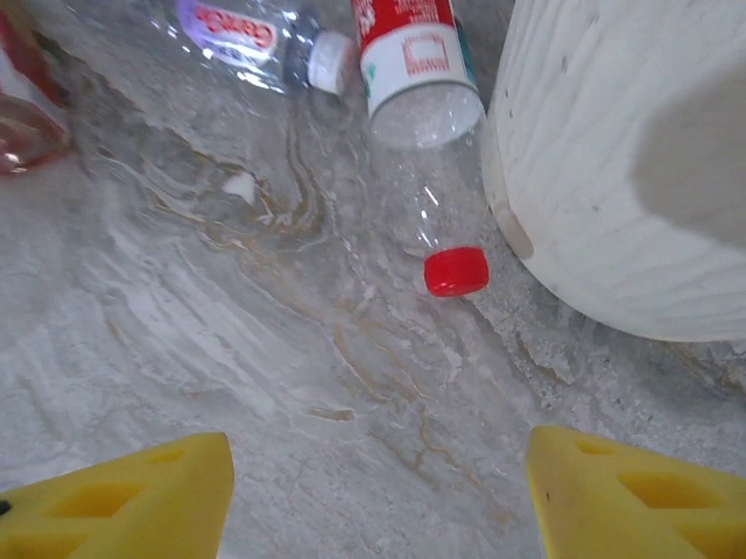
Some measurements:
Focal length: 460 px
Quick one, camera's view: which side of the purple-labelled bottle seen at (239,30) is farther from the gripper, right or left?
left

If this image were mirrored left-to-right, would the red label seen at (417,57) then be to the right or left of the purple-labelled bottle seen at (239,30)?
left

